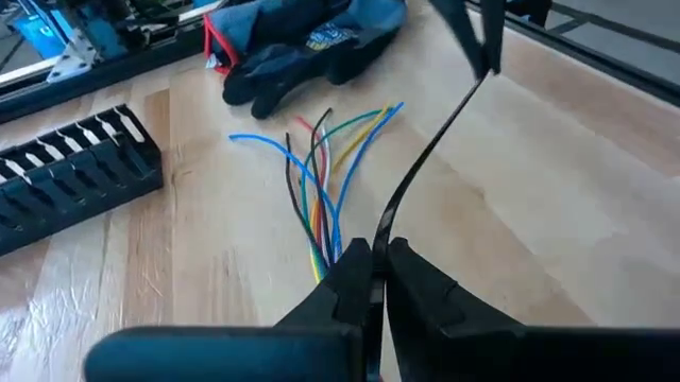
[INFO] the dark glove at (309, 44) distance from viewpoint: 13 inches
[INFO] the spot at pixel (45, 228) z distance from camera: 9 inches
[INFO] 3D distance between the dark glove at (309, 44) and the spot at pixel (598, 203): 11 inches
